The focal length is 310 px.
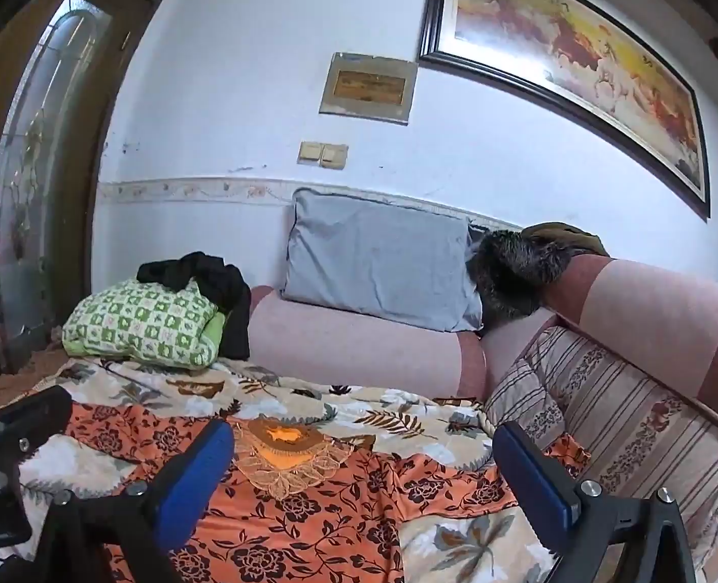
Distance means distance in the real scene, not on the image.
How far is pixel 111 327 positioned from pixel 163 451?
0.423 metres

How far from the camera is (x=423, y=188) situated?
41.53 inches

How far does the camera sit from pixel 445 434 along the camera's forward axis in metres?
0.681

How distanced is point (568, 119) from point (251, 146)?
130.5 centimetres

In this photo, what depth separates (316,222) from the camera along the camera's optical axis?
0.974m

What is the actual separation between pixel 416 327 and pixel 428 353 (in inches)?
4.01

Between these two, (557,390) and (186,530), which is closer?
(186,530)

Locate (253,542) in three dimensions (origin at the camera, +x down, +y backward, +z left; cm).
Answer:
(35.2, -31.9, 15.5)

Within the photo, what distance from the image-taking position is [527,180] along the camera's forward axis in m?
1.029

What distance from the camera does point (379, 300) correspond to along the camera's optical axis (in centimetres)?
95.7

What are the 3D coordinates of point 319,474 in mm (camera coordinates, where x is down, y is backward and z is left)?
(333, -500, 74)

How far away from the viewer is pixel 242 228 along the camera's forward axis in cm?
109.6

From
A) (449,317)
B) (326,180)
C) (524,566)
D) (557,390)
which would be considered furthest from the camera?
(326,180)

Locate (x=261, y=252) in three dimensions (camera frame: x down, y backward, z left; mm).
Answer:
(-148, -1107, 358)

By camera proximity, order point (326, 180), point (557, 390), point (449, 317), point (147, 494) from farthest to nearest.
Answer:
point (326, 180) → point (449, 317) → point (557, 390) → point (147, 494)

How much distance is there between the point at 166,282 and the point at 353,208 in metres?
0.622

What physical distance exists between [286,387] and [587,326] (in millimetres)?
818

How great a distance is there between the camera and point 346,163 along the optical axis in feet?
3.448

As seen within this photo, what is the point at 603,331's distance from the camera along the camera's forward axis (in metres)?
0.567

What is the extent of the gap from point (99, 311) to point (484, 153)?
1.363 metres

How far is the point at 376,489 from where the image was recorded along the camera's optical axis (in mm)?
475

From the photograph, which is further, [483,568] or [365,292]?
[365,292]

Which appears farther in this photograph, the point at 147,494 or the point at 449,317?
the point at 449,317
